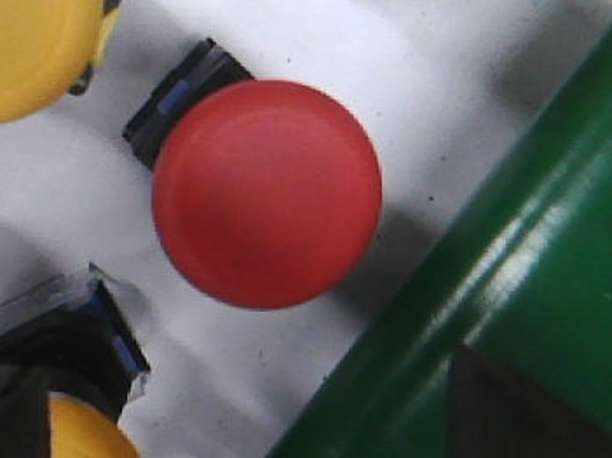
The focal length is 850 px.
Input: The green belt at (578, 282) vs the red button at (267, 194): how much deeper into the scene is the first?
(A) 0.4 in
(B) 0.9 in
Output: B
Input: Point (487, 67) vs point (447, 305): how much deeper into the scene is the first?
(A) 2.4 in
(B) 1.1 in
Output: A
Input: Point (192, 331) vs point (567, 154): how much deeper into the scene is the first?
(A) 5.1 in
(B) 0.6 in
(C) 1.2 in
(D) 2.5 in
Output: D
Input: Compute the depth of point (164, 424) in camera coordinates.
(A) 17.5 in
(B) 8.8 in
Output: B
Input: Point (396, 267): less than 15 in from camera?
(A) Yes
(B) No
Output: A
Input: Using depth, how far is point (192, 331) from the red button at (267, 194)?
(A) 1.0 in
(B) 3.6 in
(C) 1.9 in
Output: B
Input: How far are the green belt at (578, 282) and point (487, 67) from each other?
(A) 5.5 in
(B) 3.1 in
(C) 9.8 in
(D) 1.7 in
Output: B
